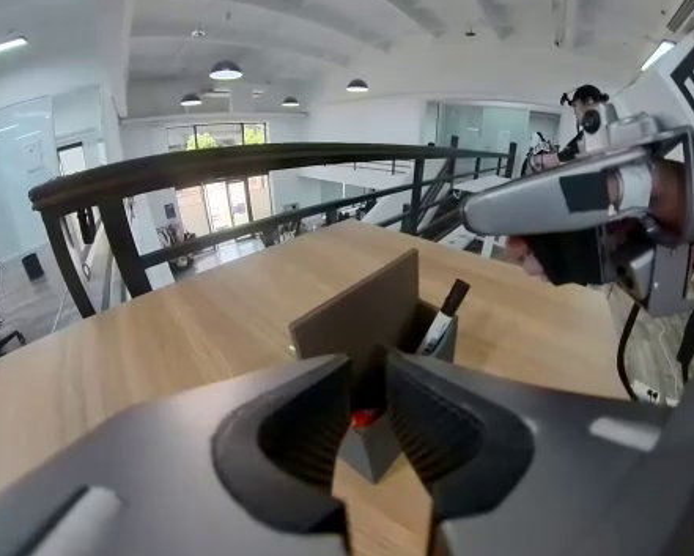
What's the camera depth reading for the surface at 529,342 in cm? Round it.
31 centimetres.

Where in the image do you see the pen holder, and how far from the camera (in cm)?
364,307, 19 centimetres

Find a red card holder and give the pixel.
This image doesn't seem to have a red card holder in it.

Find a black railing and give the pixel.
184,181

Do you have the black-capped pen in sight?
Yes.

Is the surface at 180,118 or the surface at 386,33 the nearer one?
The surface at 386,33.

